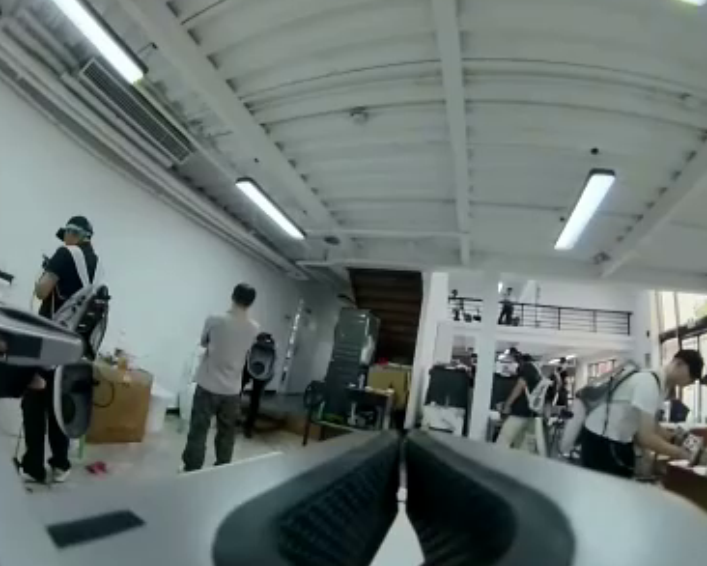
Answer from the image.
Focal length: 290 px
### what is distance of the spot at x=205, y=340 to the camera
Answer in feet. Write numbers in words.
Seven feet.

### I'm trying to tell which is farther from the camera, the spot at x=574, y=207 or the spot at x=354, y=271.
The spot at x=354, y=271.

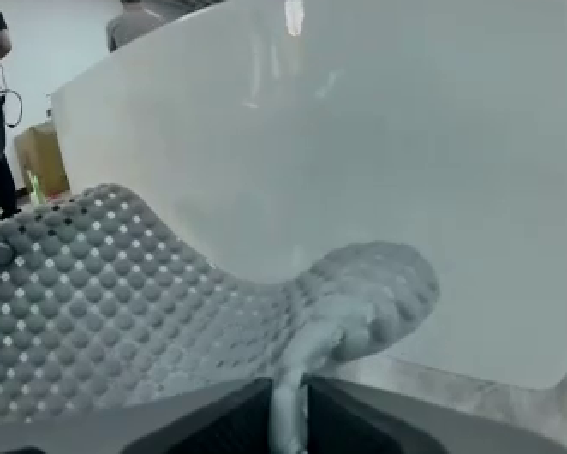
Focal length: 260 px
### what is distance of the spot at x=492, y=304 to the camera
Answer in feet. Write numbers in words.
One foot.

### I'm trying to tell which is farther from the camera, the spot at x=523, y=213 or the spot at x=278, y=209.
The spot at x=278, y=209.

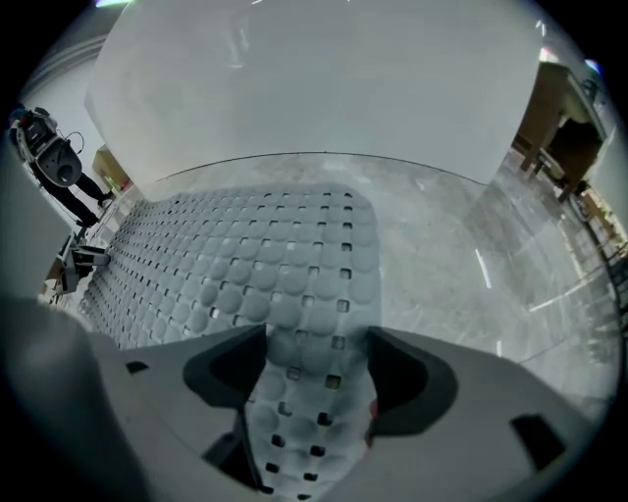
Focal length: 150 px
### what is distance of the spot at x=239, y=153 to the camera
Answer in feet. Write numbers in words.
One foot.

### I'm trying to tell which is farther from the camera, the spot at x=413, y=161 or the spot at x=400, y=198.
The spot at x=413, y=161.

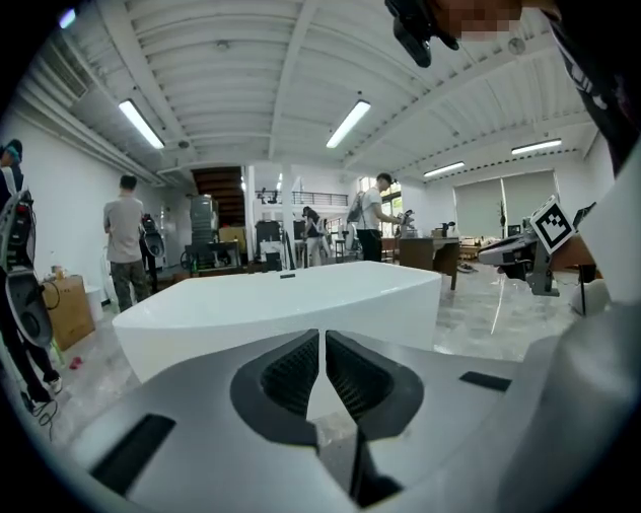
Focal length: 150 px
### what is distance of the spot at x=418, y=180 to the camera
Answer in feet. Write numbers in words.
Fifteen feet.

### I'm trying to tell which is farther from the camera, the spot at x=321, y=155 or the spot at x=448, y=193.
The spot at x=448, y=193.

